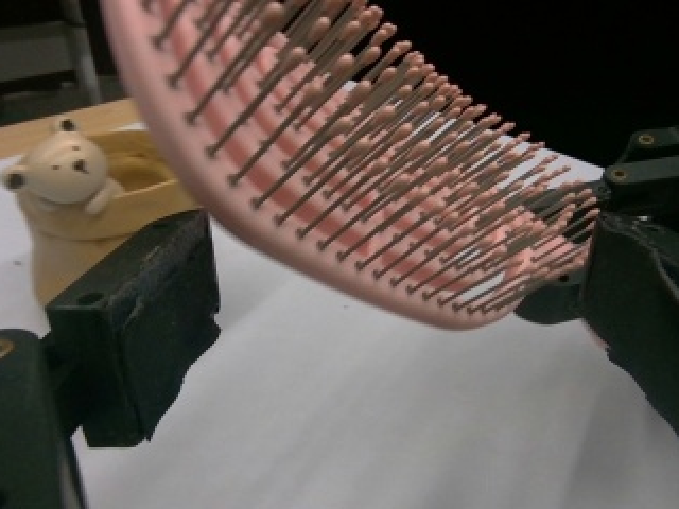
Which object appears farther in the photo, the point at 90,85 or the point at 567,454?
the point at 90,85

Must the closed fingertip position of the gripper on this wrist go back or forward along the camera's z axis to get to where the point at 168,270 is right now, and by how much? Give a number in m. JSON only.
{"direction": "back", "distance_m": 0.025}

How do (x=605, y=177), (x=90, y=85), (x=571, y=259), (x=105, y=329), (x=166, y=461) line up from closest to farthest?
(x=105, y=329) < (x=571, y=259) < (x=605, y=177) < (x=166, y=461) < (x=90, y=85)

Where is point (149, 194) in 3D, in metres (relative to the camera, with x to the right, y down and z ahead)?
(-0.083, -0.027, 0.207)

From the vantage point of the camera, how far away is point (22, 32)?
4.840ft

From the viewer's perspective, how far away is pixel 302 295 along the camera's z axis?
0.27 m

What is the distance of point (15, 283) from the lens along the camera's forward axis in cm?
26.1

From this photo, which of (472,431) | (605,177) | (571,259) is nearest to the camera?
(571,259)

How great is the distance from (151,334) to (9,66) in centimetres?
181.8

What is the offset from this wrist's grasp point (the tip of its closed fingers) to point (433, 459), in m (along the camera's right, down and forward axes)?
(0.030, 0.095, 0.094)

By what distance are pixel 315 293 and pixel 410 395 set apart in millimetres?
85

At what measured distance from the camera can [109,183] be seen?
19.6 centimetres

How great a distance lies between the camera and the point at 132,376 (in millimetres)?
71

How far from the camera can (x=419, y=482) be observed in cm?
19.2

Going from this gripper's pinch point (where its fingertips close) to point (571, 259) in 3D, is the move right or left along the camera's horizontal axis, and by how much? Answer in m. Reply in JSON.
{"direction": "right", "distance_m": 0.058}

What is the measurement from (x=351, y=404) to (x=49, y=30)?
178.3 centimetres

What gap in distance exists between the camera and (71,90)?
203.0 centimetres

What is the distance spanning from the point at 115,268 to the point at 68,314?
0.038 ft

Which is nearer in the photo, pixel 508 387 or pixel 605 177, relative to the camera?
pixel 605 177

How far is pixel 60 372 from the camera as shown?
6.7cm

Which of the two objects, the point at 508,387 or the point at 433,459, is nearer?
the point at 433,459

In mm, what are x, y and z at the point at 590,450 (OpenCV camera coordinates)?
(120, 94, 210)

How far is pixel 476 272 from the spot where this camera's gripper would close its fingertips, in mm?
36

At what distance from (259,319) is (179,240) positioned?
175 millimetres

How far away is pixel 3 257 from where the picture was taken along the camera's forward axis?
27.6 centimetres

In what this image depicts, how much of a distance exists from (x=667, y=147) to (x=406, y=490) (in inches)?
6.66

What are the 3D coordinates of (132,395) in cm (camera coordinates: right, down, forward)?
(-3.1, 2.1, 7.2)
